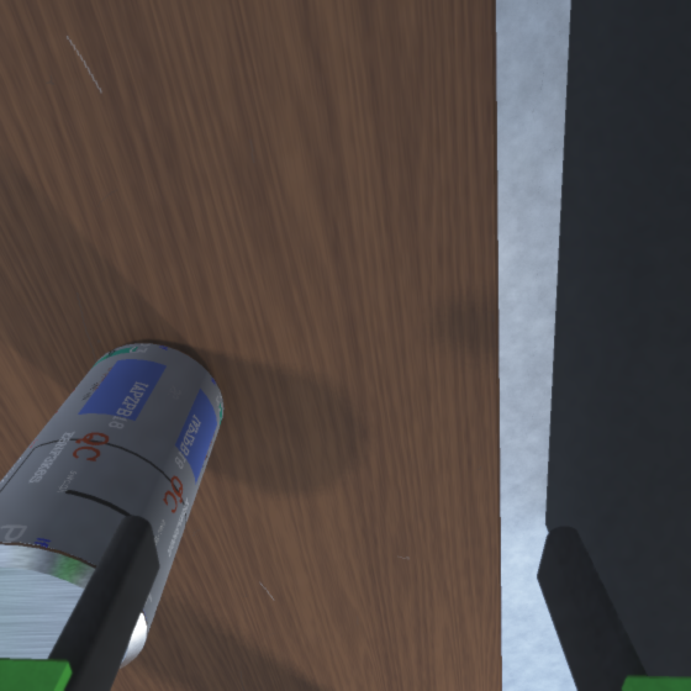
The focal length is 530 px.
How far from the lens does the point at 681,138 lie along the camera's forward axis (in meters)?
0.66

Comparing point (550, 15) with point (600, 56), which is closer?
point (600, 56)

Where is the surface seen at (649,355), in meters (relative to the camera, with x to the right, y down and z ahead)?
(0.467, 0.016, 0.814)

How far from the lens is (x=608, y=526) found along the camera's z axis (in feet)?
3.51

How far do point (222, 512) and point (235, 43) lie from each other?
0.773ft

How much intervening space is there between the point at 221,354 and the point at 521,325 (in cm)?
111.1

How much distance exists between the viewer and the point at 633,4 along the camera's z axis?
2.410 feet

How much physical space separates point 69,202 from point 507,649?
2.15m

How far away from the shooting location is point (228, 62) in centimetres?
19.2

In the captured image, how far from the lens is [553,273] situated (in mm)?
1190

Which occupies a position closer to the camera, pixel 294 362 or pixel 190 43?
pixel 190 43

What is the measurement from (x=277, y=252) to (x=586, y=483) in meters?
1.15

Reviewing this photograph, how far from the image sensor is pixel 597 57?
0.86m

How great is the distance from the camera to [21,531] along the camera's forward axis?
0.491 feet

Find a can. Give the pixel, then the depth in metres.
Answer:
[98, 480], 0.171 metres

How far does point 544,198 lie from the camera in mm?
1108

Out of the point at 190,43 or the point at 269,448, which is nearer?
the point at 190,43

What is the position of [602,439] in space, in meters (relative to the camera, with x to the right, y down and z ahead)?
(0.507, 0.186, 1.046)
